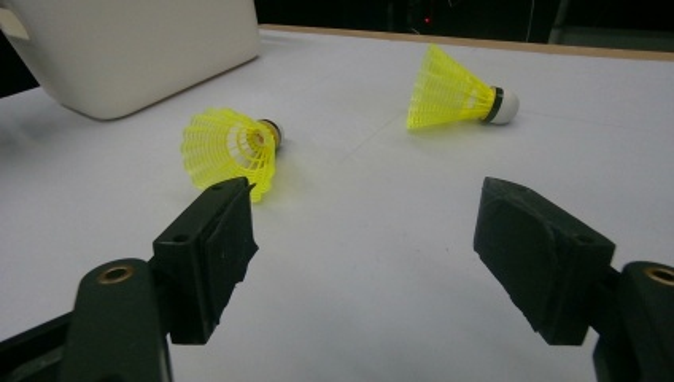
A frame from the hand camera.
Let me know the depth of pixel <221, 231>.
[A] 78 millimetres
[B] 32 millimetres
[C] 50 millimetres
[A]
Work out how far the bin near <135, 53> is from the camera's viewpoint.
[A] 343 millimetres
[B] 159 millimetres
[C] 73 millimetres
[A]
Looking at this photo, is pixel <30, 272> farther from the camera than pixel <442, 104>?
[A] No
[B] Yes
[A]
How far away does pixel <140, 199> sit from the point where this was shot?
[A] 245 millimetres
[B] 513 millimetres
[A]
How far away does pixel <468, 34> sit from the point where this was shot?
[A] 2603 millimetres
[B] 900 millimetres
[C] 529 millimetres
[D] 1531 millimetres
[D]
